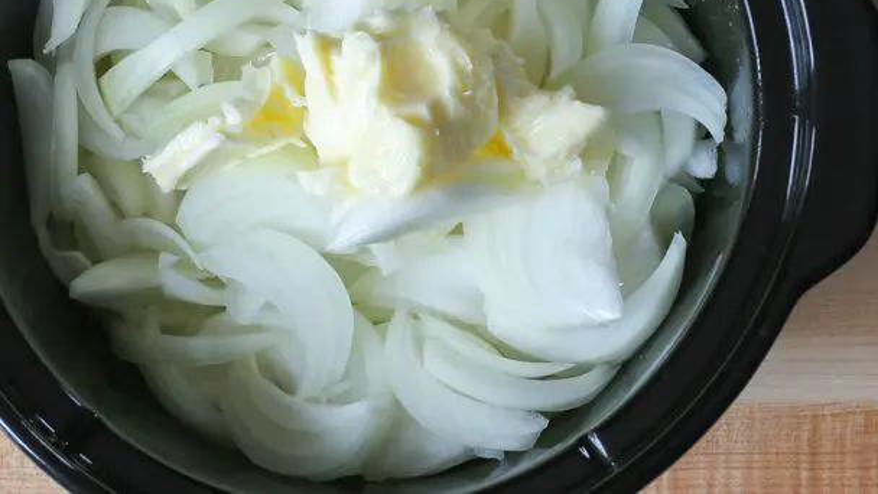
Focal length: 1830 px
- real distance the butter seen at [397, 100] to the pot handle seen at [844, 124]: 5.2 inches
- the spot at pixel [636, 5] distance to camera: 22.8 inches
- depth of the spot at pixel [241, 324]: 22.7 inches
- depth reading for the pot handle seen at [844, 124]: 21.1 inches
